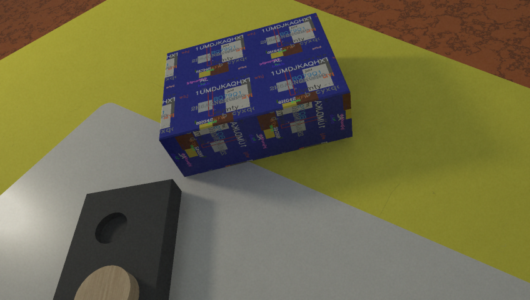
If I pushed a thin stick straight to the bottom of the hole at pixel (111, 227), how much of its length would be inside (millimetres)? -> 5
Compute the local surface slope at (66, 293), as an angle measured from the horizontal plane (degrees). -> 0
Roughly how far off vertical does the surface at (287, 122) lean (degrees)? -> 0
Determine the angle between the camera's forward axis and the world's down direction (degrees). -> 41
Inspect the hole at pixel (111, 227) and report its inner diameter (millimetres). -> 20
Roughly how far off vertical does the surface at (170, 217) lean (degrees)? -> 1
